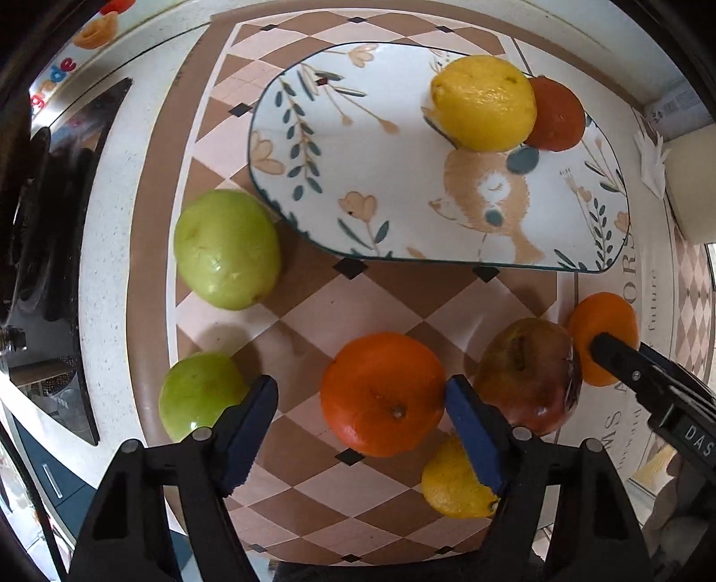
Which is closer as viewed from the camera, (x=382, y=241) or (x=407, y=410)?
(x=407, y=410)

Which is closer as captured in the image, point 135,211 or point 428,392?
point 428,392

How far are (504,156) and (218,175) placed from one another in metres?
0.20

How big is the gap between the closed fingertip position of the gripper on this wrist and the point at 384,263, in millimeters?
66

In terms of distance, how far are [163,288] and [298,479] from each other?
164mm

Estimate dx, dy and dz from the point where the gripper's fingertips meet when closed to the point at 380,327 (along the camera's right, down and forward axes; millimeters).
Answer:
(12, -22, 29)

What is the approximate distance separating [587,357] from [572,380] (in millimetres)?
62

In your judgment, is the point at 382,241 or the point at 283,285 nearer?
the point at 382,241

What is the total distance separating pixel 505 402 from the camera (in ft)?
0.38

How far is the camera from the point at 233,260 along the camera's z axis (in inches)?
4.32

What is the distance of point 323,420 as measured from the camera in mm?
160

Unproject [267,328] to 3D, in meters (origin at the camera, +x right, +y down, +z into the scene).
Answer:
(-0.056, 0.014, 0.158)

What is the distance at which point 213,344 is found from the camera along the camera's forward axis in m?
0.16

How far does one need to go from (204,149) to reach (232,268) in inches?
4.72

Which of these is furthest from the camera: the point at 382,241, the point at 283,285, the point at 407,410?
the point at 283,285

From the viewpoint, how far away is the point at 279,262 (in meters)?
0.13

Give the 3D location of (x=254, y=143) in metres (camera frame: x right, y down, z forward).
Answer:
(-0.059, -0.089, 0.125)

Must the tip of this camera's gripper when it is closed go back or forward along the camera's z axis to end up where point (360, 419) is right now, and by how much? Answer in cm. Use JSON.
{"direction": "back", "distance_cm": 1.9}

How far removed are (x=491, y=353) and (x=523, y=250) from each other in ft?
0.21

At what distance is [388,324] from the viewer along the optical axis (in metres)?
0.16

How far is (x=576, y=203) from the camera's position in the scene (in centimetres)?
15.1

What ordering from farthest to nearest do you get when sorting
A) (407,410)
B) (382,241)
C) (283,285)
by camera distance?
(283,285) > (382,241) > (407,410)

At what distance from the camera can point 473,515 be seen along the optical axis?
0.11m

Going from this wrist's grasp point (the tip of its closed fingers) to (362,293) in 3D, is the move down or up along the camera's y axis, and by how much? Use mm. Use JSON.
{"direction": "up", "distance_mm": 41}

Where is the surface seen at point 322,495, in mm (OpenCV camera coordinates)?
(-27, 138, 162)

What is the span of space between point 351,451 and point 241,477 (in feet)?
0.36

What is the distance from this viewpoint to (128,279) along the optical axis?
0.505ft
